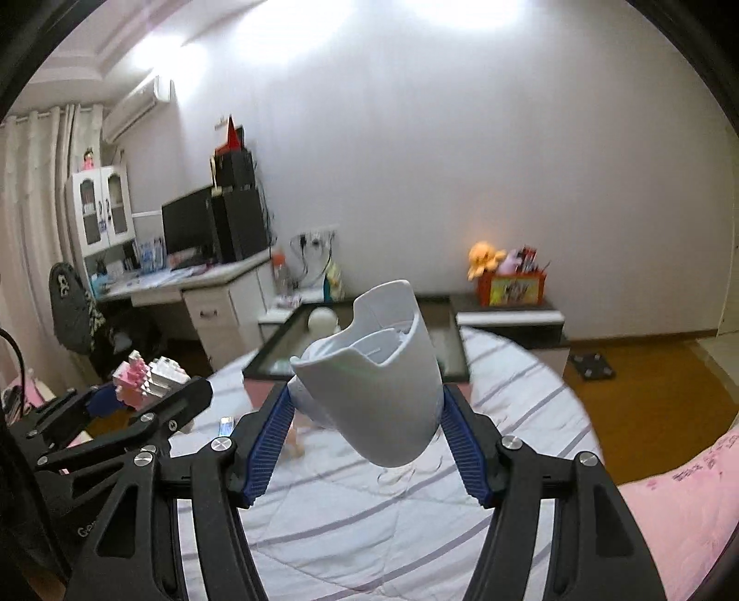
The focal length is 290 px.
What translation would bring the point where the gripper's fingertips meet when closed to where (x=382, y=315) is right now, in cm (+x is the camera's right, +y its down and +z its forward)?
(0.8, -3.7, 1.1)

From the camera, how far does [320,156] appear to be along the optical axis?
128.4 cm

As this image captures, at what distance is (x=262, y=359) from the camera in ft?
1.218

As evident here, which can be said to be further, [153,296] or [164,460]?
[153,296]

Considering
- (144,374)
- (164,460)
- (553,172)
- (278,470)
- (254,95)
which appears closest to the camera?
(164,460)

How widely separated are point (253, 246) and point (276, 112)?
775 mm

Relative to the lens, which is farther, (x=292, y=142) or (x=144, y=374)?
(x=292, y=142)

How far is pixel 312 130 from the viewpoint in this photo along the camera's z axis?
1.227 meters

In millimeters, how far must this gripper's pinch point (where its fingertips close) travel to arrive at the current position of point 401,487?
151

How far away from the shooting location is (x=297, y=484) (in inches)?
9.19

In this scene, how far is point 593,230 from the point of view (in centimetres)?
112.1

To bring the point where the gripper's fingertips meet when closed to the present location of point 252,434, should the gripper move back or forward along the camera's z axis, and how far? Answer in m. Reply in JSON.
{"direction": "back", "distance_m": 0.051}

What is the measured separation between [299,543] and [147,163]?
2.453 m

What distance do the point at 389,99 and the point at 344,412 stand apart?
149.3 centimetres

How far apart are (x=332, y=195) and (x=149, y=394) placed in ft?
4.617

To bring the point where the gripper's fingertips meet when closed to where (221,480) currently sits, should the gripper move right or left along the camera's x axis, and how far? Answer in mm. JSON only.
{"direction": "left", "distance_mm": 38}

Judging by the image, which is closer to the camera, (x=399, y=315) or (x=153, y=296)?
(x=399, y=315)

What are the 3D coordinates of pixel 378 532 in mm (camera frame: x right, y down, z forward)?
(11, 172, 181)

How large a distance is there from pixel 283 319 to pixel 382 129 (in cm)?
104.0

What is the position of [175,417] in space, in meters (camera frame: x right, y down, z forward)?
(-0.078, 0.042, 0.094)

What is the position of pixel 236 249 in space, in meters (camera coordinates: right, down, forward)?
(-0.608, -0.320, 1.244)

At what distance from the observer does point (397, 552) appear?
16.1cm

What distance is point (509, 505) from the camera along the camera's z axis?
0.048 meters

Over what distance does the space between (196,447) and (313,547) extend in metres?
0.191

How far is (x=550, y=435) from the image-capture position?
23.2 cm

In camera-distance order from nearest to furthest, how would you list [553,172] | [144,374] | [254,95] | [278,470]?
[144,374] → [278,470] → [553,172] → [254,95]

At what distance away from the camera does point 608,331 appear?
4.316ft
